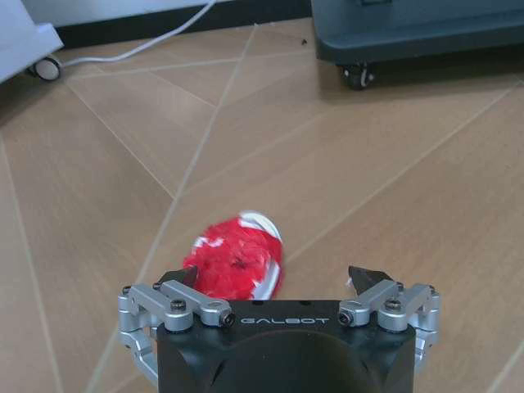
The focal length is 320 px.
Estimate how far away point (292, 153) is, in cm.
36.0
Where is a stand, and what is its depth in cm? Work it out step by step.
Pixel: (409, 33)
Edge pixels: (315, 45), (508, 45)
Size in pixels = 508 - 315 = 193 px
Physical size ≈ 20.7 cm
Depth = focal length × physical size / size in pixels = 320 × 20.7 / 193 = 34.3 cm
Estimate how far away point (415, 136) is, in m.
0.35
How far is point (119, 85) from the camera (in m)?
0.61
